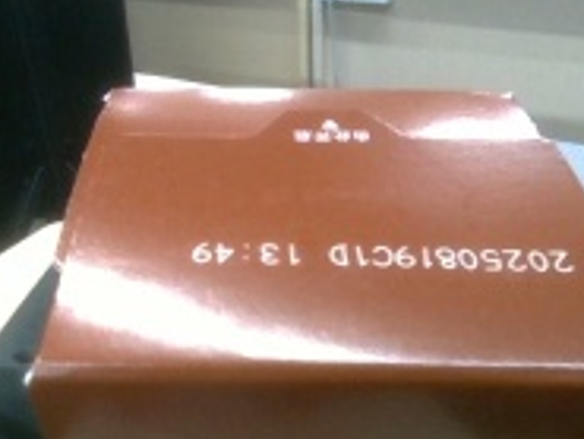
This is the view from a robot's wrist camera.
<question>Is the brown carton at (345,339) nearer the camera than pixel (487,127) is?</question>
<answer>yes</answer>
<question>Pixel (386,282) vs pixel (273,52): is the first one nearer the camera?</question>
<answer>yes</answer>
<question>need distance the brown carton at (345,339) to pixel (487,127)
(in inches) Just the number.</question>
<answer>1.8</answer>
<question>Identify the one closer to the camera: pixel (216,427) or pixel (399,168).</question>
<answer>pixel (216,427)</answer>
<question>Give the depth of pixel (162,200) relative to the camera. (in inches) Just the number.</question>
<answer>3.2</answer>
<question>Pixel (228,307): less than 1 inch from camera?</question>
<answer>no</answer>
